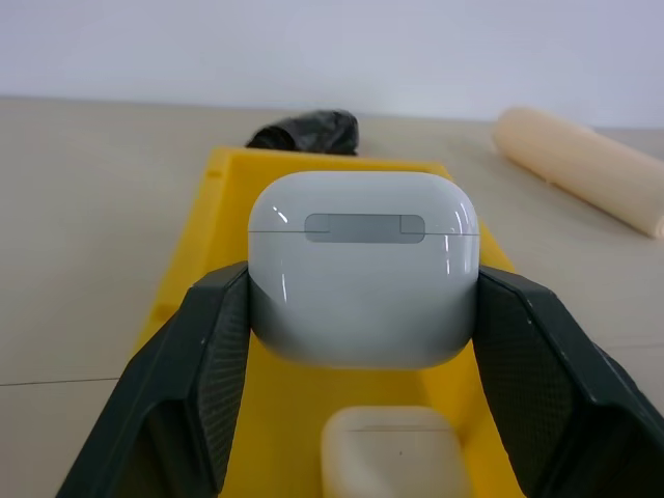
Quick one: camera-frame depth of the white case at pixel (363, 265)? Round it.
I'd say 9 cm.
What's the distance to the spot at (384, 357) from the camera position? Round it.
Estimated at 9 cm.
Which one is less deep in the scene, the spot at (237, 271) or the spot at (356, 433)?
The spot at (237, 271) is nearer.
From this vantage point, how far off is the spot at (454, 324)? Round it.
Somewhere near 9 cm.
